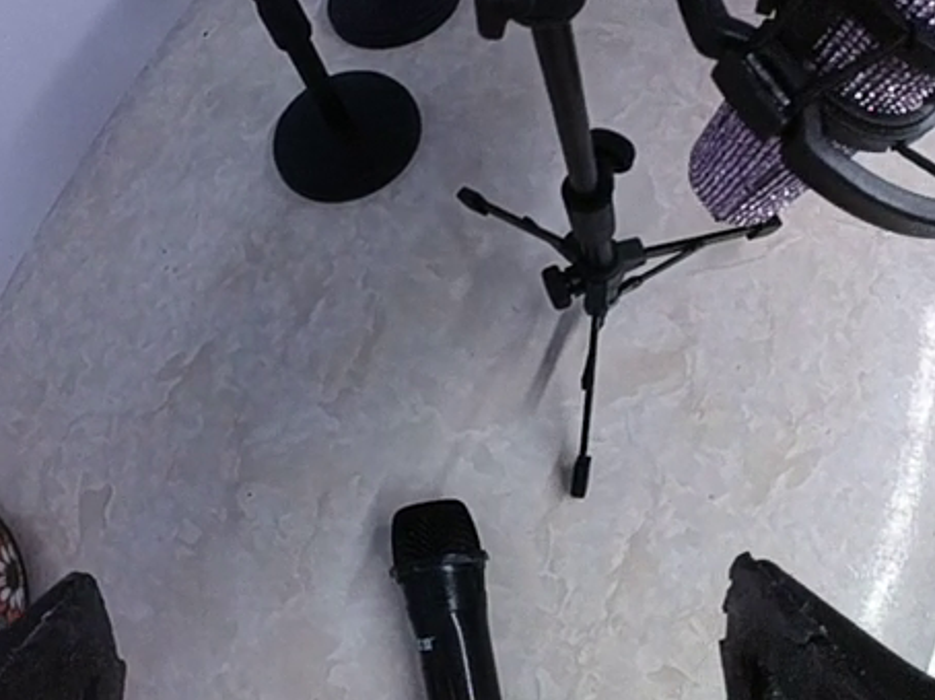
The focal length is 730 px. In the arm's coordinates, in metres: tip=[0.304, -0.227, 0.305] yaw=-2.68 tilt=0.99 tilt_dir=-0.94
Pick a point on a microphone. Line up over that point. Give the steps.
Microphone: pixel (441, 558)
Spot straight below the gripper: (563, 621)
Error right in the picture ≈ -0.054 m
Error up in the picture ≈ 0.035 m
Picture right, in the arm's axes = (cos(yaw), sin(yaw)) = (cos(-2.68), sin(-2.68)) = (-0.895, -0.445)
Picture up, in the arm's axes = (-sin(yaw), cos(yaw)) = (0.445, -0.895)
Move = error right × picture right + error up × picture up = -0.054 × (-0.895, -0.445) + 0.035 × (0.445, -0.895) = (0.064, -0.007) m
New position = tip + move = (0.304, -0.227) + (0.064, -0.007) = (0.368, -0.234) m
Length of the move = √(0.064² + (-0.007)²) = 0.064 m
Lined up before the move (within 0.02 m)? 0.064 ≥ 0.02, so no
